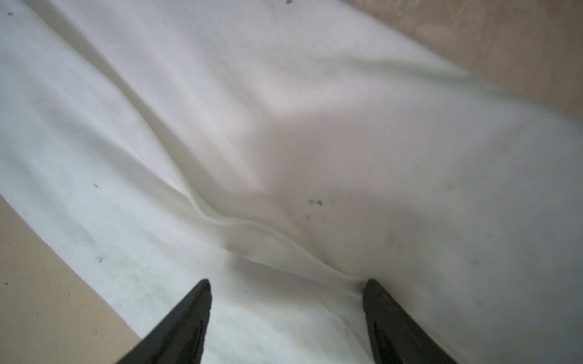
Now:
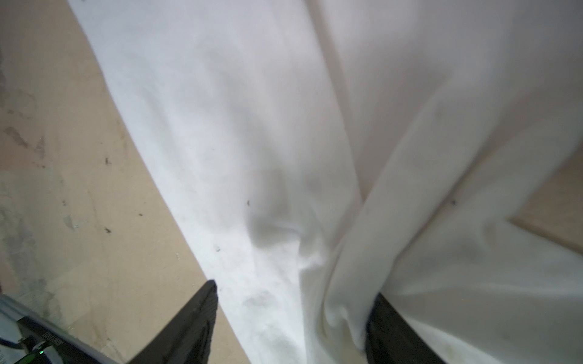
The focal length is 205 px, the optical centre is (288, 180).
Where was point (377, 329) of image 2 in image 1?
on the gripper
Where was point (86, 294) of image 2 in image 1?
out of view
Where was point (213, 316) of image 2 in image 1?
on the gripper
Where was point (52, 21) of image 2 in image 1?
out of view
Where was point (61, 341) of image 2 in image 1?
out of view
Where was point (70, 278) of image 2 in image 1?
out of view
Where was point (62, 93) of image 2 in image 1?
out of view
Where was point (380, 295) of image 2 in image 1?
on the gripper
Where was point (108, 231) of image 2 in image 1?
out of view
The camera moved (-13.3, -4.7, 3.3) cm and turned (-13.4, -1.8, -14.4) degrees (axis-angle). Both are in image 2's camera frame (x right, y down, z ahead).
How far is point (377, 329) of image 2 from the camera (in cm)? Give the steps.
Same point in image 1: it moves with the camera, so can't triangulate
Depth ≈ 7.6 cm
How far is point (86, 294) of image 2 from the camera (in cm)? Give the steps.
Same point in image 1: out of view, so can't triangulate
Depth ≈ 23.6 cm
